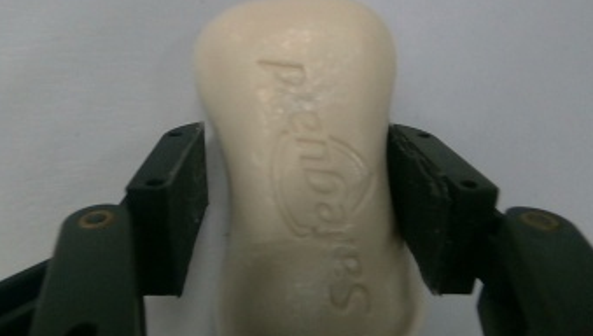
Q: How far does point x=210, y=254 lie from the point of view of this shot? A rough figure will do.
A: That's 4 inches.
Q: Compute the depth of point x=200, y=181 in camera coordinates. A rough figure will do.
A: 4 inches or so.
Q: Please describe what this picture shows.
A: The picture shows a cream-coloured bar of soap with lettering on its surface, positioned between two dark gripper fingers against a plain, pale background.
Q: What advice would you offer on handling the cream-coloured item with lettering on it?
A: It should be held with gentle, even pressure on both sides, as it may become slippery when wet.
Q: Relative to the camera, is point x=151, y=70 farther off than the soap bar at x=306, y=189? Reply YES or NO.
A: YES
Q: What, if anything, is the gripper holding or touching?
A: A cream-coloured soap bar
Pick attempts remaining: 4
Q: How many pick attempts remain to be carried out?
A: There are 4 pick attempts remaining.
